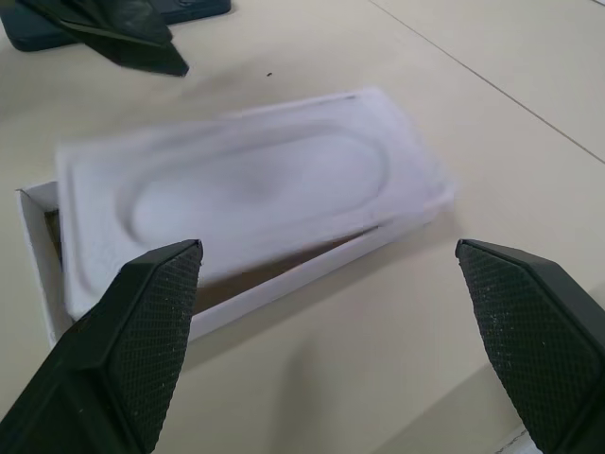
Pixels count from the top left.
Who is nearer to the camera, the surface at (357,422) or the surface at (467,76)? Return JSON. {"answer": "surface at (357,422)"}
From the camera, how far is the surface at (474,253)? Use meters. No need to be exact. Return JSON. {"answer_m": 0.09}
Do you think the surface at (307,169) or the surface at (267,434) is closer to the camera? Return JSON. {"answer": "surface at (267,434)"}
What's the range from the camera to the surface at (69,308)? Use meters. No need to be exact. Return JSON. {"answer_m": 0.13}
